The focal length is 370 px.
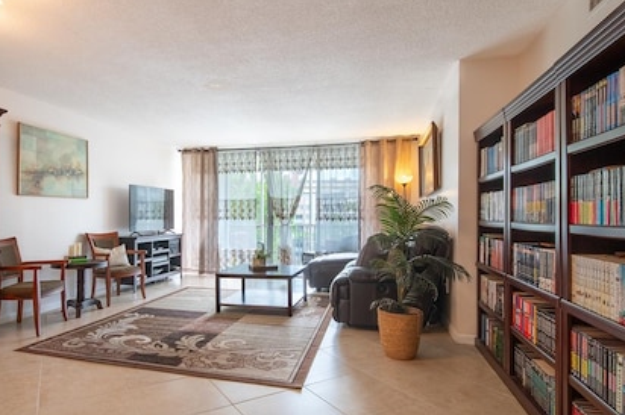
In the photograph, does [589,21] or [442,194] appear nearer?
[589,21]

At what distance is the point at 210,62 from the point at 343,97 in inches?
69.9

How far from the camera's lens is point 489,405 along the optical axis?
2.25m

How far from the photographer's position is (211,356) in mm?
2744

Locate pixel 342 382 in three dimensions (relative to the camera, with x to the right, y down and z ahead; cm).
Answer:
(17, 117, 244)

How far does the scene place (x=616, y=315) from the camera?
1.52m

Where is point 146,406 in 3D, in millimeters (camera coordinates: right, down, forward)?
(-981, 1169, 1985)

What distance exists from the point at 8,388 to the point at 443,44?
404cm

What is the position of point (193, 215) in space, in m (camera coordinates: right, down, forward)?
(-2.44, 0.18, 7.07)

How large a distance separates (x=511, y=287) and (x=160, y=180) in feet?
19.2

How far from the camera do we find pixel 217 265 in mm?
6841

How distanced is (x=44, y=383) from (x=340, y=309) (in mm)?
2562

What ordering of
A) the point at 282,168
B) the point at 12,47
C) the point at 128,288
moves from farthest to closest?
1. the point at 282,168
2. the point at 128,288
3. the point at 12,47

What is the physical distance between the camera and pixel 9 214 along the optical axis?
3597mm

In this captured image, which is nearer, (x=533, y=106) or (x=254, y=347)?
(x=533, y=106)

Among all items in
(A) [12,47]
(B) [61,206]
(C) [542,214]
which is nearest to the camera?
(C) [542,214]

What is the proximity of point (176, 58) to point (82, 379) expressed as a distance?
2.65 meters

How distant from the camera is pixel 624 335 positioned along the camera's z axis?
144cm

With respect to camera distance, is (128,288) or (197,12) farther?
(128,288)

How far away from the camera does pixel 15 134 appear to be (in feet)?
12.3

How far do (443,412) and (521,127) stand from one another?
5.76 ft

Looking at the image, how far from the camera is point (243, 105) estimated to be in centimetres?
458

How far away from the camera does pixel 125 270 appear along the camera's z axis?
14.3 ft
